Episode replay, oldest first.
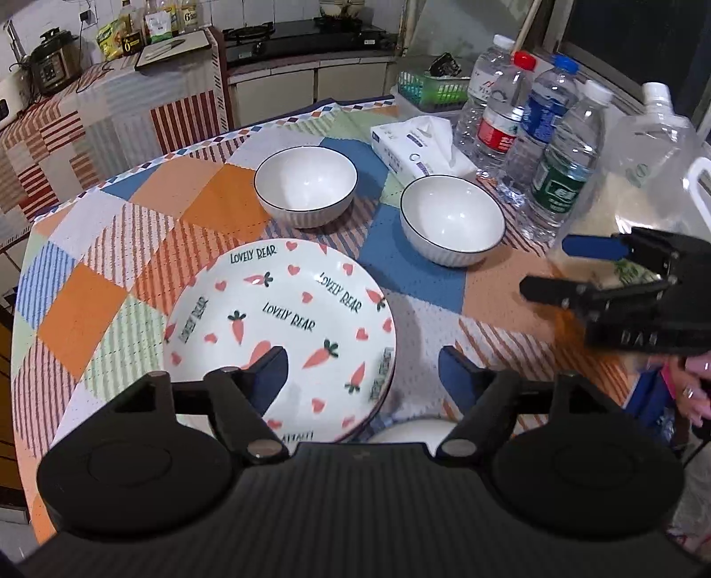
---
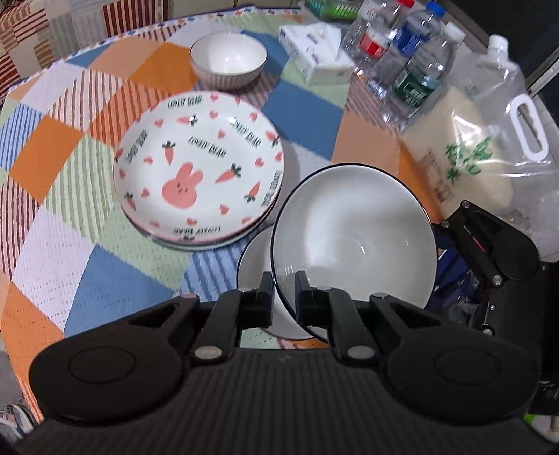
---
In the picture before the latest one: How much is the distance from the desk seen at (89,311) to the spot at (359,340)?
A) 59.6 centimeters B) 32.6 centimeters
B
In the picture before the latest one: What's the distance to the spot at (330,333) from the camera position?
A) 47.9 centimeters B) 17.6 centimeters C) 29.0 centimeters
C
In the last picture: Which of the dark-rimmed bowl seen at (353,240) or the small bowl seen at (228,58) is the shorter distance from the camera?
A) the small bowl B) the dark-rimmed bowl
B
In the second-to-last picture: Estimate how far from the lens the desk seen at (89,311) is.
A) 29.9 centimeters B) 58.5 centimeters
A
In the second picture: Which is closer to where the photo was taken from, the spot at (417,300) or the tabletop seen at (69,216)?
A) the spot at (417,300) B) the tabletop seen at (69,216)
A
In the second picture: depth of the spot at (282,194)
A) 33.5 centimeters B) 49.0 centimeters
A
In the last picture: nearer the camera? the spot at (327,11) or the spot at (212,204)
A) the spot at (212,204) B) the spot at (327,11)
A
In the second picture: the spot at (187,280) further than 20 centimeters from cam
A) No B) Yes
B
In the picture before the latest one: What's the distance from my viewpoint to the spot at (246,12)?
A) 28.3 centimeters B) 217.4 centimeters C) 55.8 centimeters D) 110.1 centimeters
D
